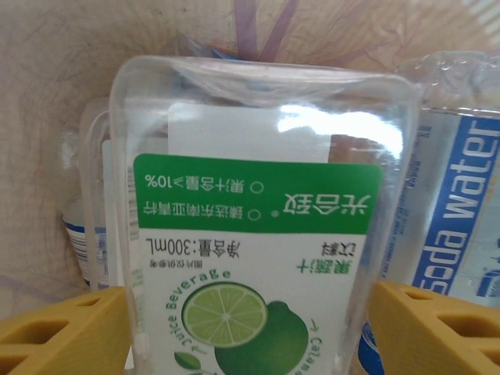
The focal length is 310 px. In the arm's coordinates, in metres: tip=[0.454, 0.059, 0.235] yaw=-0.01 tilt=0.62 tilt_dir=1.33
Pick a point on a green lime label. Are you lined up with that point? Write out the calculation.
Green lime label: pixel (250, 235)
Spot straight below the gripper: (249, 296)
Gap right in the image: about -0.004 m
Gap up in the image: about 0.019 m
Image right, in the arm's axes = (cos(yaw), sin(yaw)) = (cos(-0.01), sin(-0.01)) = (1.000, -0.010)
Image up, in the arm's axes = (-sin(yaw), cos(yaw)) = (0.010, 1.000)
Move = gap right * image right + gap up * image up = -0.004 * (1.000, -0.010) + 0.019 * (0.010, 1.000) = (-0.004, 0.019) m
Goal = tip + move = (0.454, 0.059) + (-0.004, 0.019) = (0.450, 0.078) m
Length of the move = sqrt((-0.004)^2 + 0.019^2) = 0.019 m
Lined up (within 0.02 m)? 0.019 < 0.02, so yes
